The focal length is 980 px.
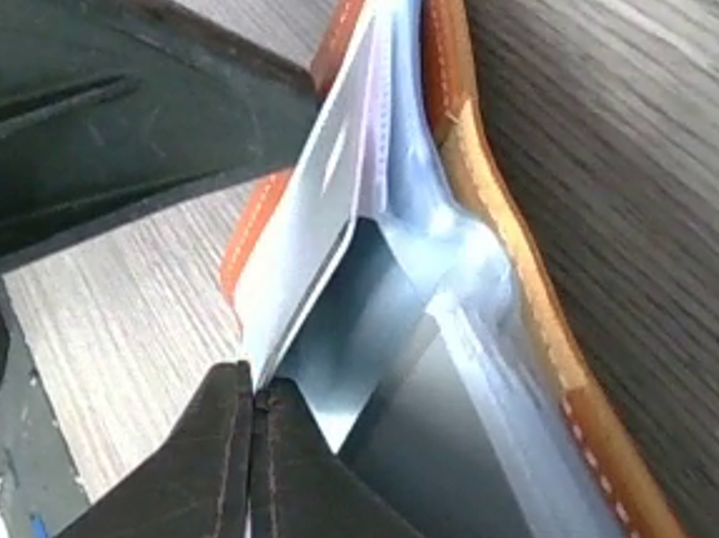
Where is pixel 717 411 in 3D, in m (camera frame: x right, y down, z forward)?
(0.044, 0.018, 0.125)

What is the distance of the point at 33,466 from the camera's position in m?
0.394

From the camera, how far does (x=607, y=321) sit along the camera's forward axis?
13.8 cm

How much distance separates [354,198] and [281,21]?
0.075 m

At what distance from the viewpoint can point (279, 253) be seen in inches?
6.67

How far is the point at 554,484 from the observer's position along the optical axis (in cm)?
11.9

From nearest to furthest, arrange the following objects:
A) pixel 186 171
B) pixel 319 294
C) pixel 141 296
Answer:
pixel 319 294, pixel 186 171, pixel 141 296

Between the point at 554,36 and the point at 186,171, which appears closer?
the point at 554,36

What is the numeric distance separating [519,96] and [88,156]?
0.074 meters

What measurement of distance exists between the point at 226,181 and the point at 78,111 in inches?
1.14

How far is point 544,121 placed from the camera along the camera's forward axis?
0.475ft

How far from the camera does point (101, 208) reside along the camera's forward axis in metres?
0.171

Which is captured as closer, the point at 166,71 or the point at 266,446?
the point at 266,446

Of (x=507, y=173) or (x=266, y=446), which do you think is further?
(x=507, y=173)

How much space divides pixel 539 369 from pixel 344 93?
0.059 m

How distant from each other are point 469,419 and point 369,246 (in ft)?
0.094

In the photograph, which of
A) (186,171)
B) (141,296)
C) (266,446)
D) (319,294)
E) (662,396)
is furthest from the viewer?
(141,296)

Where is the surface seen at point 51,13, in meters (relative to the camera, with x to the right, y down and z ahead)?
(-0.050, -0.041, 0.155)

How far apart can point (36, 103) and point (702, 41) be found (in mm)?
102

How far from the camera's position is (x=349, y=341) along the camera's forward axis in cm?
15.3

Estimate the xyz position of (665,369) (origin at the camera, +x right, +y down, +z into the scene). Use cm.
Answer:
(3.9, 1.3, 13.1)

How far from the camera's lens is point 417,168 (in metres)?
0.137

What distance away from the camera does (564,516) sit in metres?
0.117
